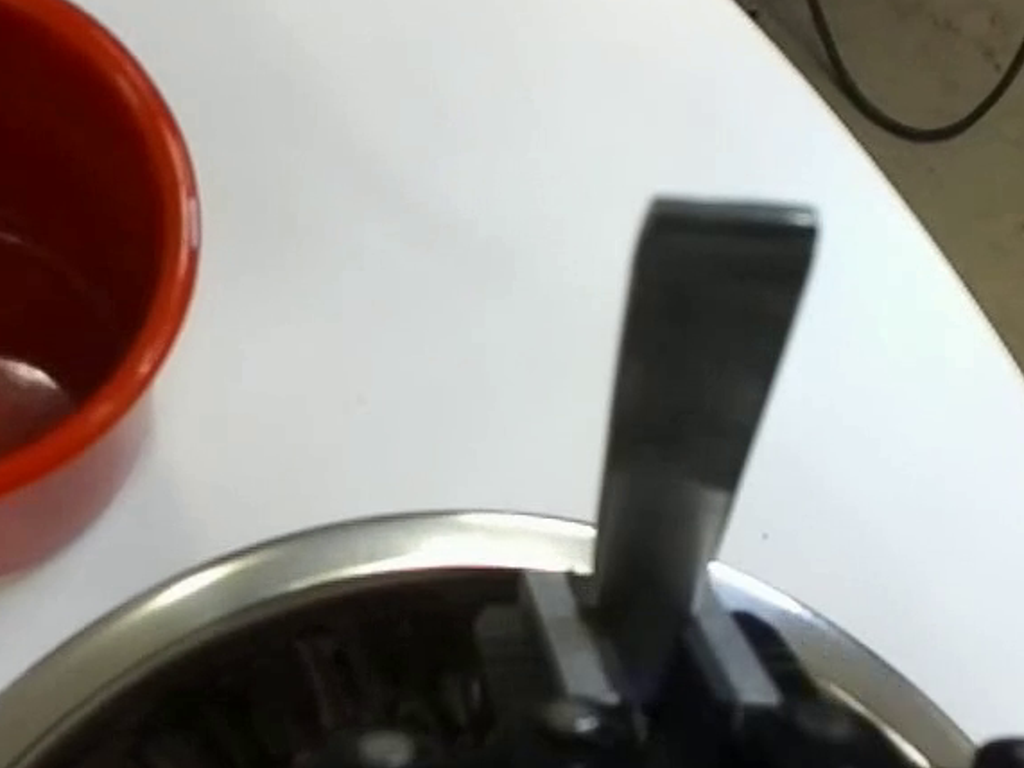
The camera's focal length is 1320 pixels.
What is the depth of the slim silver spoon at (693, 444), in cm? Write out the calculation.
Real span ≈ 1.5 cm
Endpoints: (608, 423), (749, 458)
Apparent span = √((749 − 608)² + (458 − 423)²) = 145 px
Depth = focal length × real span ÷ apparent span = 1320 × 1.5 ÷ 145 = 13.7 cm
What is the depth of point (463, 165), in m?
0.303
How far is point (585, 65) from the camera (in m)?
0.315
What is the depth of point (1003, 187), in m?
1.343
